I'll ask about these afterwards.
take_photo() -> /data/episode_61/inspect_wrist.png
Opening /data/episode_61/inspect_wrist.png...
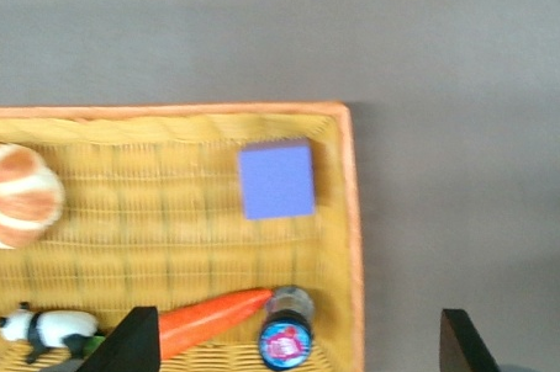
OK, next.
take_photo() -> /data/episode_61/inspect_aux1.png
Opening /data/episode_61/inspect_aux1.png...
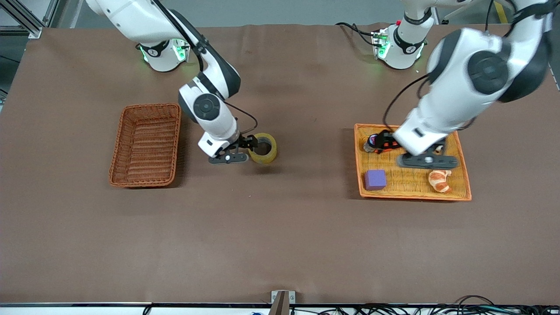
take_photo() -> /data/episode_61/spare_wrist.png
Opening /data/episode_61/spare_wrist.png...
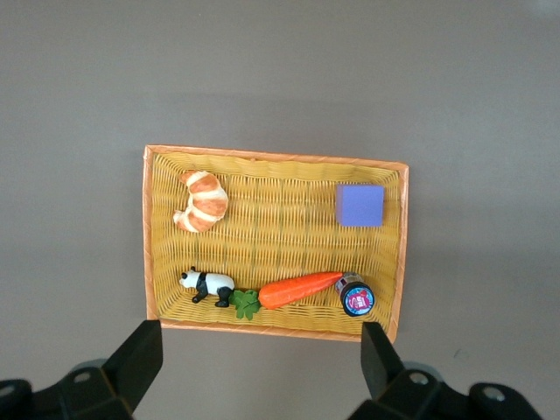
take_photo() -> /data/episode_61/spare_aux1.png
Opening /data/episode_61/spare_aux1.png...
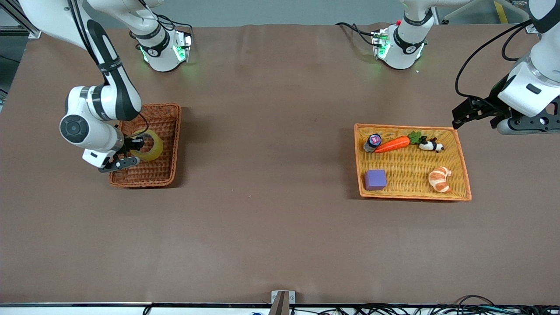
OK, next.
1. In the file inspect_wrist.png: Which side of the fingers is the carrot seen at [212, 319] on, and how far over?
105 mm left
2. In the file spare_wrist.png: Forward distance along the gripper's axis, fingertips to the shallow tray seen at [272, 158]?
About 352 mm
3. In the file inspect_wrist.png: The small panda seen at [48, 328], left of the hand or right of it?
Left
